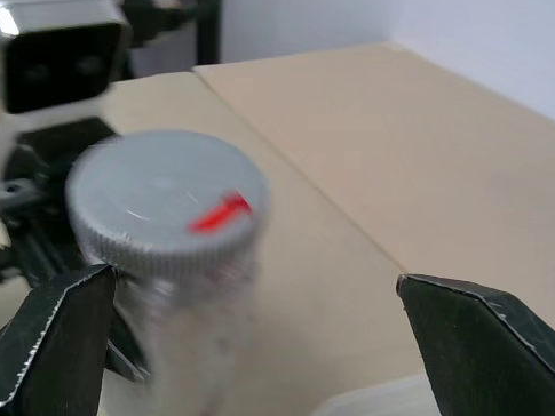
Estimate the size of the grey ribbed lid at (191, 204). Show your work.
Real size ~ 4.9 cm
Edges: (68, 204), (268, 204)
Apparent size = 268 - 68 = 200 px
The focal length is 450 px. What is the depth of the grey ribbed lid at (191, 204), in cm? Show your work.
Distance = focal length * real size / apparent size = 450 * 4.9 / 200 = 11.0 cm
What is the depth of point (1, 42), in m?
0.128
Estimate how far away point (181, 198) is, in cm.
10.7
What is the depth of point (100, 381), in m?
0.086
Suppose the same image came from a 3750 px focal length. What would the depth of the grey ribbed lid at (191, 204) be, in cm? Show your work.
Distance = focal length * real size / apparent size = 3750 * 4.9 / 200 = 91.9 cm
